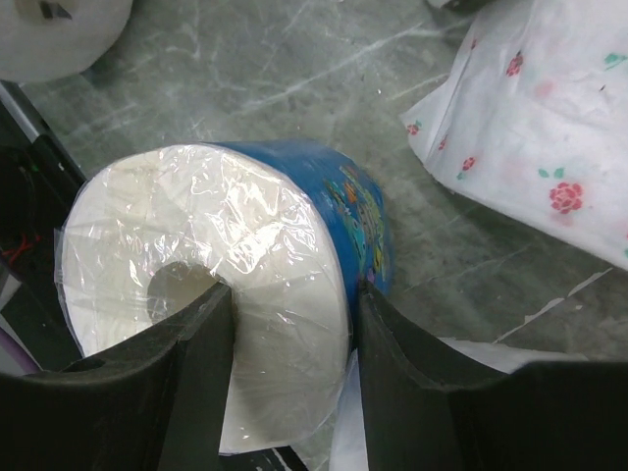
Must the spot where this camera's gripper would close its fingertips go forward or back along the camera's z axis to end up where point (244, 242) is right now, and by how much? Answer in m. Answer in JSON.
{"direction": "back", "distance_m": 0.020}

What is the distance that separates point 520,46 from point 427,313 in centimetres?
14.7

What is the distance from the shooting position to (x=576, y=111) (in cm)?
12.6

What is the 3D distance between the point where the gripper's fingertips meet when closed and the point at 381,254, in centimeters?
5.6

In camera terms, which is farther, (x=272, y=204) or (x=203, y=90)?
(x=203, y=90)

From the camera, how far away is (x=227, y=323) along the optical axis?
123 millimetres

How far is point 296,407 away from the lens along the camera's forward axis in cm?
13.6

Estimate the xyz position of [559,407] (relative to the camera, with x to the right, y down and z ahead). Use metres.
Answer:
(0.019, 0.013, 0.032)

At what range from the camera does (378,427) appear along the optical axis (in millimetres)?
97

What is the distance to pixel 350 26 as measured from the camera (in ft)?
0.773

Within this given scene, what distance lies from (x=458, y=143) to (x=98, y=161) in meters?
0.243

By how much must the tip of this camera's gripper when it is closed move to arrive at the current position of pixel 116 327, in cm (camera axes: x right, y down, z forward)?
(-6.5, 1.5, 0.2)

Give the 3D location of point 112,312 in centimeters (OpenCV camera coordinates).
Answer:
(-7.2, 2.7, 15.0)

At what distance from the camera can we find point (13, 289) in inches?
12.71

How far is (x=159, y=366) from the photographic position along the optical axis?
2.89 inches

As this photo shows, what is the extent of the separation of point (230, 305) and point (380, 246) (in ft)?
0.288

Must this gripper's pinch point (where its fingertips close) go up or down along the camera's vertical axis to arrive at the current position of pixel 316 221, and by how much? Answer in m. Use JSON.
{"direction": "up", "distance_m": 0.022}

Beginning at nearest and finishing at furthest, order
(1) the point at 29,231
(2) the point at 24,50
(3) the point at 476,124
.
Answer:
(3) the point at 476,124
(2) the point at 24,50
(1) the point at 29,231

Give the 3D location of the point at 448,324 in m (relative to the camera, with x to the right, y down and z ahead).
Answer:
(0.077, 0.051, 0.243)

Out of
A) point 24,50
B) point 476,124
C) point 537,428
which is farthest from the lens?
point 24,50

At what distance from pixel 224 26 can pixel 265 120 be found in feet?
0.203

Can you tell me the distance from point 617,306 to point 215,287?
0.682 ft

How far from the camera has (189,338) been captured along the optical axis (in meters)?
0.090

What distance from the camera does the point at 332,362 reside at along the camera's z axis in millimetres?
129

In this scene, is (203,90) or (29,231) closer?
(203,90)

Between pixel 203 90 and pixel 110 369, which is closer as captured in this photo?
pixel 110 369
